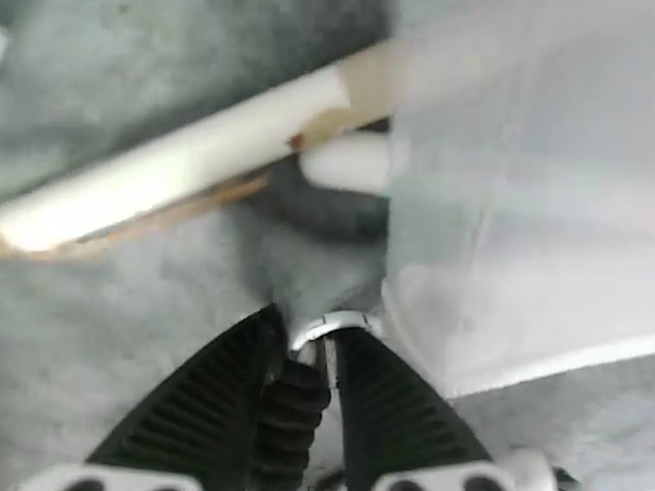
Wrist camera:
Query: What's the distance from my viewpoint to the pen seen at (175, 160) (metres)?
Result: Approximately 0.091 m.
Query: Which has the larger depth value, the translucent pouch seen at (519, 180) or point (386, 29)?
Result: The translucent pouch seen at (519, 180).
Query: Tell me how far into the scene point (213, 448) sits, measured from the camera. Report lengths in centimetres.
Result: Approximately 8.6 cm.
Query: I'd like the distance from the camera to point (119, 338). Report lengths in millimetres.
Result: Approximately 125 mm.
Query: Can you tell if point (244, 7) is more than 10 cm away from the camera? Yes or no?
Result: No.
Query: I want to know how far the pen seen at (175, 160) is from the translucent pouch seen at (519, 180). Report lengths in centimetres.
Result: Approximately 7.4 cm.
